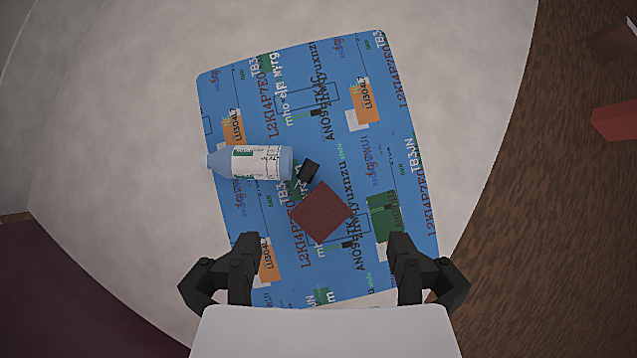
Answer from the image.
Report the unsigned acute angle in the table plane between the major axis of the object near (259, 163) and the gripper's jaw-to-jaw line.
about 2°
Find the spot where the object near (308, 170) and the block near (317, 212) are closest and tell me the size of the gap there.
about 0.4 inches
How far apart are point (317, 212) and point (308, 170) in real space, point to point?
about 3.0 inches
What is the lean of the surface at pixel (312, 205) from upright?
about 90°
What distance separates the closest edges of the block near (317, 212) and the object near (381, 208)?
about 1.2 inches
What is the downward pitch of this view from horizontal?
about 88°
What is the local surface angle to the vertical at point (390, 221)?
about 90°
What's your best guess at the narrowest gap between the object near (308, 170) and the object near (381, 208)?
about 3.8 inches
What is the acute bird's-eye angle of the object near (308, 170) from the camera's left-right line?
about 62°
